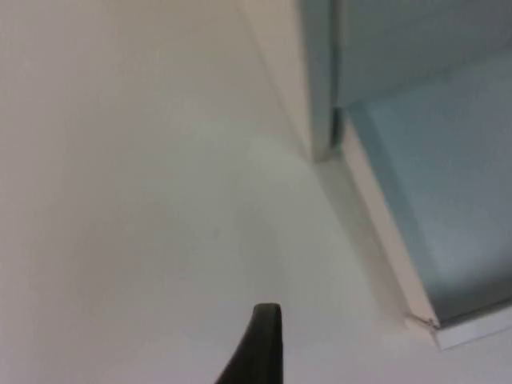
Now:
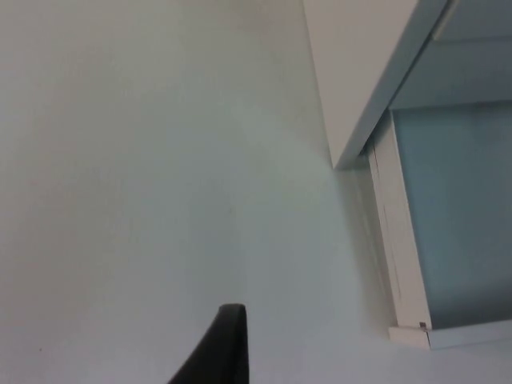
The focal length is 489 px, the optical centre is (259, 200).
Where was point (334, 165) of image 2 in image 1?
[310, 160]
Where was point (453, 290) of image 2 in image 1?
[463, 263]
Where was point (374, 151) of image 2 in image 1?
[342, 143]
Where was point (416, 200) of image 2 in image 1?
[405, 175]
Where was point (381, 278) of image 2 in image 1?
[385, 269]
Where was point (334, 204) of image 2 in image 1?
[319, 202]
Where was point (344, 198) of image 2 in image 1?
[329, 193]
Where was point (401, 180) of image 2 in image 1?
[374, 172]
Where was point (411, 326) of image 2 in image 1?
[423, 319]
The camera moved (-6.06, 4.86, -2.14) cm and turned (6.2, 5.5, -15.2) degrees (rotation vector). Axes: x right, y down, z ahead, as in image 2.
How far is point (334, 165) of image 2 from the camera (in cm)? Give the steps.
In image 1: (310, 160)
Lens distortion: small
Corrected for the turn = (310, 160) rotated by (-6.2, -5.5, 15.2) degrees = (265, 221)
Disparity in x = 265 - 334 = -69 px
Pixels from centre = 265 - 259 = 6 px
Depth = (focal length × move right - pixels from centre × move ahead) / disparity = (489 × (-6.06) - 6 × (-2.14)) / (-69) = (-2963.34 - (-12.84)) / (-69) = -2950.5 / (-69) = 42.8 cm
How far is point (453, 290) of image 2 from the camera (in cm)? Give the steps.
In image 1: (463, 263)
Lens distortion: small
Corrected for the turn = (463, 263) rotated by (-6.2, -5.5, 15.2) degrees = (385, 359)
Disparity in y = 359 - 290 = 69 px
Pixels from centre = 359 - 200 = 159 px
Depth = (focal length × move down - pixels from centre × move ahead) / disparity = (489 × 4.86 - 159 × (-2.14)) / 69 = (2376.54 - (-340.26)) / 69 = 2716.8 / 69 = 39.4 cm
